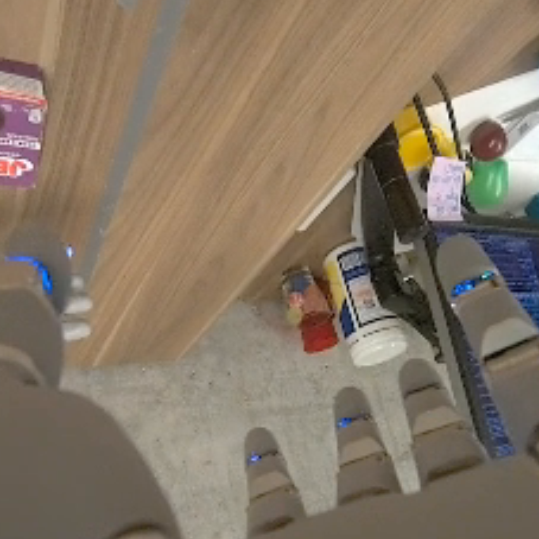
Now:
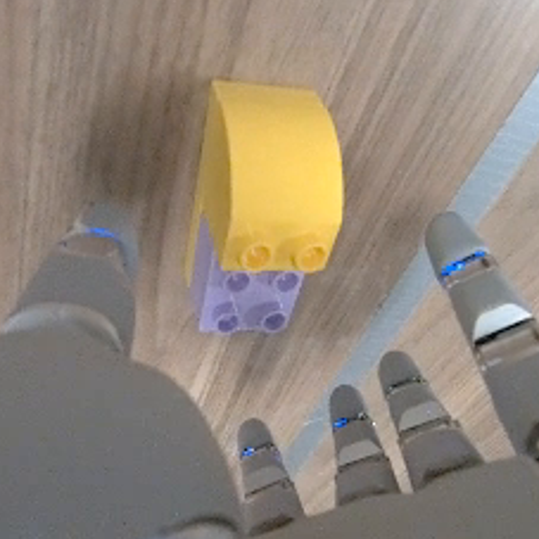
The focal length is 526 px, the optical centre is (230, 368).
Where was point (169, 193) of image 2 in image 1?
out of view
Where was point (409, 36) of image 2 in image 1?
out of view
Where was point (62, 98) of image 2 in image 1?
out of view
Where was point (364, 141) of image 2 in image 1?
out of view
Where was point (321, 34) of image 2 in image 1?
out of view
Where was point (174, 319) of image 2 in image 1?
out of view
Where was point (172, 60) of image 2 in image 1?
out of view
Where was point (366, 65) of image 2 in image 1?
out of view
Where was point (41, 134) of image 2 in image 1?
out of view
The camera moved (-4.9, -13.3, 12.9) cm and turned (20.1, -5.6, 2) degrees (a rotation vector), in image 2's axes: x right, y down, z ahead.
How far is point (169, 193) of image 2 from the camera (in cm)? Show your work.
Same point in image 1: out of view, so can't triangulate
Depth ~ 16.9 cm
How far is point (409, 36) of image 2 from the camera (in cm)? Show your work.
Same point in image 1: out of view, so can't triangulate
Depth ~ 15.1 cm
